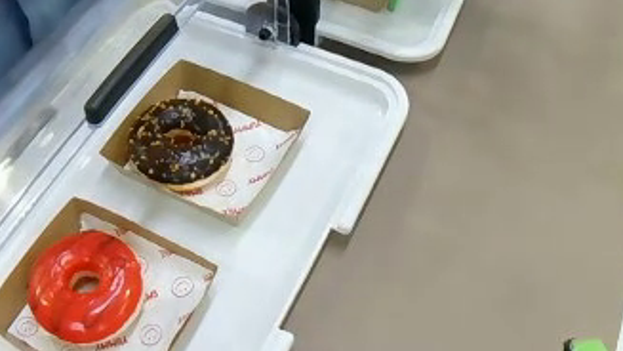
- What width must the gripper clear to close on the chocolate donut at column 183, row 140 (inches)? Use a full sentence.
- Measured across, the chocolate donut at column 183, row 140 comes to 3.5 in.
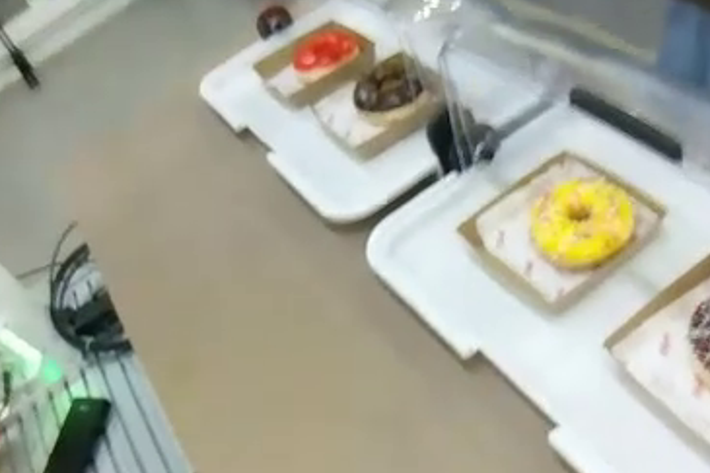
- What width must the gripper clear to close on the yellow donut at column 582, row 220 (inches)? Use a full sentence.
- Measured across, the yellow donut at column 582, row 220 comes to 3.6 in.
